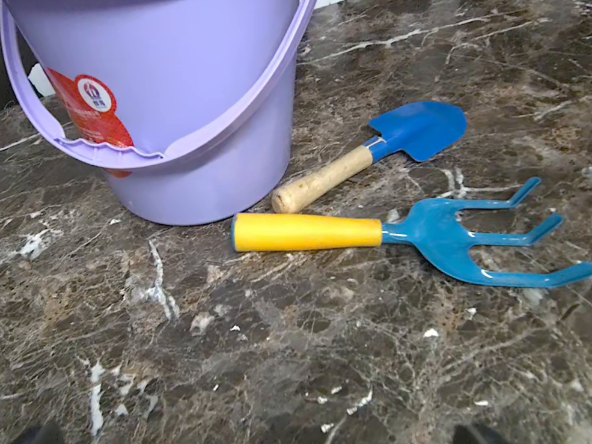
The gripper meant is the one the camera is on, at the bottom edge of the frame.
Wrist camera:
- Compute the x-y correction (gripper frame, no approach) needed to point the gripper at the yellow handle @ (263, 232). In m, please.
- Move 0.005 metres right and 0.048 metres down.
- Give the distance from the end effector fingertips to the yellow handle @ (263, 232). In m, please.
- About 0.184 metres from the yellow handle @ (263, 232).
